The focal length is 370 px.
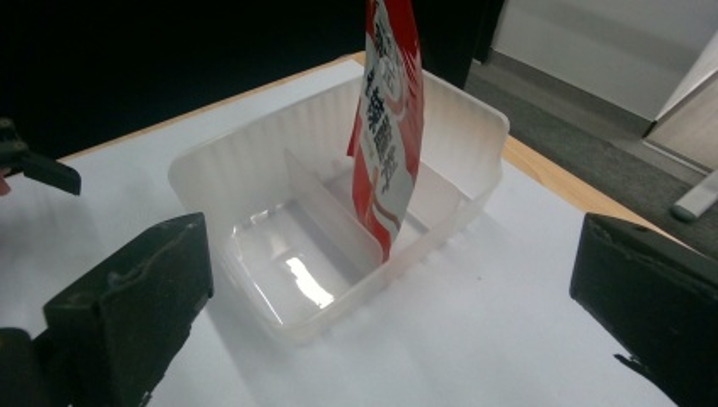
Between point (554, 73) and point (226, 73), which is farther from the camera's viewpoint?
point (554, 73)

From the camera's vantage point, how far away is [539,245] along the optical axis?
12.59 inches

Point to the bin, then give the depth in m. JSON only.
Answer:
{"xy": [222, 173], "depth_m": 0.293}

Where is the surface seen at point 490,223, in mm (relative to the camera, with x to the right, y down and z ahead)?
(120, 18, 336)

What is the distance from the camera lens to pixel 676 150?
139.0 centimetres

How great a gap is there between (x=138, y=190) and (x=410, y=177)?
30.2 centimetres

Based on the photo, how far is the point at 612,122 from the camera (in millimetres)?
1501

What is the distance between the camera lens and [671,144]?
4.626 feet

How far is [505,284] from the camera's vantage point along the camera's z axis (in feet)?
0.967

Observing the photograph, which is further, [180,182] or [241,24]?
[241,24]

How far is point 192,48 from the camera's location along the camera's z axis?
103.7 centimetres

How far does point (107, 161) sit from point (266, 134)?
22.1 centimetres

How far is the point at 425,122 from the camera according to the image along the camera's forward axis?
357 millimetres

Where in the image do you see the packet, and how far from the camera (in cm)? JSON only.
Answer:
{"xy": [390, 128], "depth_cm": 23.6}

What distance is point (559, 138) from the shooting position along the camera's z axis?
146.2 centimetres

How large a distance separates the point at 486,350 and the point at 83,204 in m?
0.384

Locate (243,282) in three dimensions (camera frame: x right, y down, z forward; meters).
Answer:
(-0.093, 0.064, 0.298)

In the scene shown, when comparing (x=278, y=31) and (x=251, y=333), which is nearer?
(x=251, y=333)

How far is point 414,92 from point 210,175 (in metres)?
0.182
